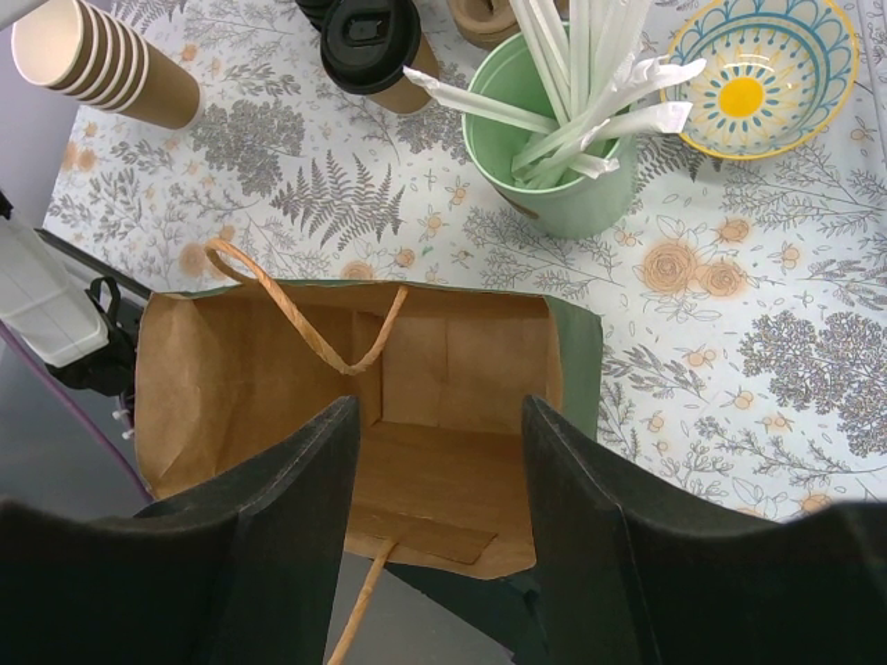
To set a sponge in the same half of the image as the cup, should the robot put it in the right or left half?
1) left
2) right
2)
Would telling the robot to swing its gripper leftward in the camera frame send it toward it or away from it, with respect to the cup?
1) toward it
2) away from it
2)
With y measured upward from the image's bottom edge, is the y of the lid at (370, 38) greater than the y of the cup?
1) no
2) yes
2)
